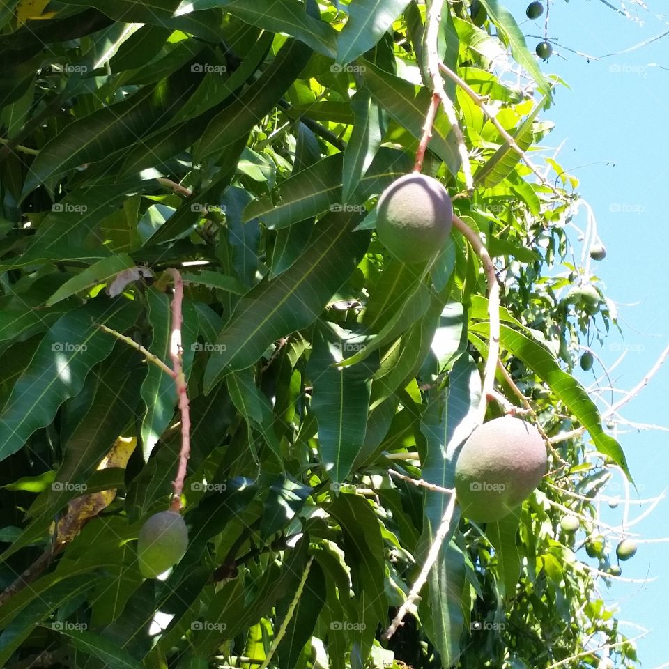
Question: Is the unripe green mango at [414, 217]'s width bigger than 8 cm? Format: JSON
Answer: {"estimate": false}

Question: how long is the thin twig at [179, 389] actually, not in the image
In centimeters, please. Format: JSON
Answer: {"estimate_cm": 18.9}

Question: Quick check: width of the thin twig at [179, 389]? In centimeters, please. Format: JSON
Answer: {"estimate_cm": 0.8}

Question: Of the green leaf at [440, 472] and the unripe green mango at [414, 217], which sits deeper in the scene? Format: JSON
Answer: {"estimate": "green leaf"}

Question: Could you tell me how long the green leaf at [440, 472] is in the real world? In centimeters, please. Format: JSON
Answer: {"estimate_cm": 29.2}

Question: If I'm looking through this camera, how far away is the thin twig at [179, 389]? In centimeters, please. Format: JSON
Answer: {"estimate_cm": 111.6}

